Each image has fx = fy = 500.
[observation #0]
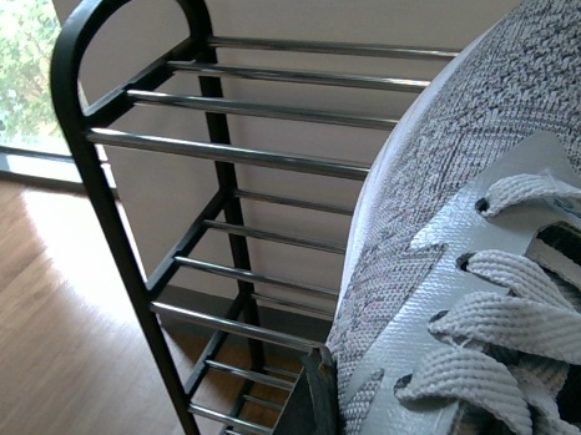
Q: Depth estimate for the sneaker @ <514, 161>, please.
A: Approximately 0.103 m
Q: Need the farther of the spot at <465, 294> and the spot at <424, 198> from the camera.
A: The spot at <424, 198>
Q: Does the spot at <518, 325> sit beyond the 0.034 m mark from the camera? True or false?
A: True
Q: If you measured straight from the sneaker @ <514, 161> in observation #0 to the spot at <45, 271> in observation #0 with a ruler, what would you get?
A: Approximately 1.362 m
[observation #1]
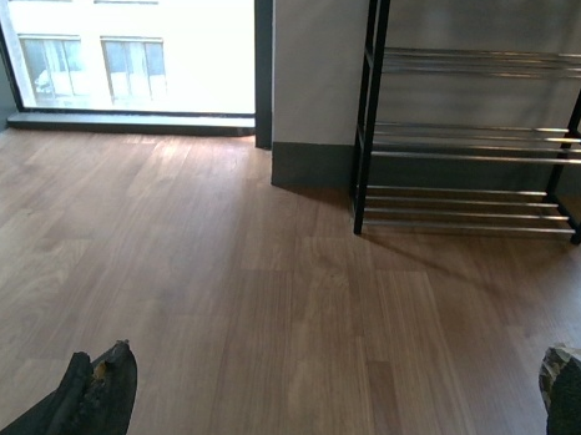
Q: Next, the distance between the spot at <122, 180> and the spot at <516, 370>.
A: Approximately 1.063 m
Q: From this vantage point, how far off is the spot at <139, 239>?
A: Approximately 1.073 m
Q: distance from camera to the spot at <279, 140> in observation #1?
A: Approximately 1.289 m
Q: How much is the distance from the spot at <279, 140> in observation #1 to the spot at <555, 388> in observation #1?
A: Approximately 1.223 m
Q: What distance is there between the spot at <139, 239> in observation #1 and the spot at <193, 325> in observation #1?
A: Approximately 0.328 m
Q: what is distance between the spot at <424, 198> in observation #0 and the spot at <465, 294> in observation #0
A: Approximately 0.029 m
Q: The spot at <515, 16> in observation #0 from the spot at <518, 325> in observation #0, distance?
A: Approximately 0.095 m
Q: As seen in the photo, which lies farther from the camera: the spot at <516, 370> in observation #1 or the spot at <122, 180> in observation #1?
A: The spot at <122, 180> in observation #1
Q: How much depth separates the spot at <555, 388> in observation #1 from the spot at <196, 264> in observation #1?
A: Approximately 0.900 m
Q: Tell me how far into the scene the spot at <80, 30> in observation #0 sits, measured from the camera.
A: Approximately 0.335 m
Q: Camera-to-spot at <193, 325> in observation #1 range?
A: Approximately 0.824 m
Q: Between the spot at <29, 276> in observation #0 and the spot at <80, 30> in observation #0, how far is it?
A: Approximately 1.104 m
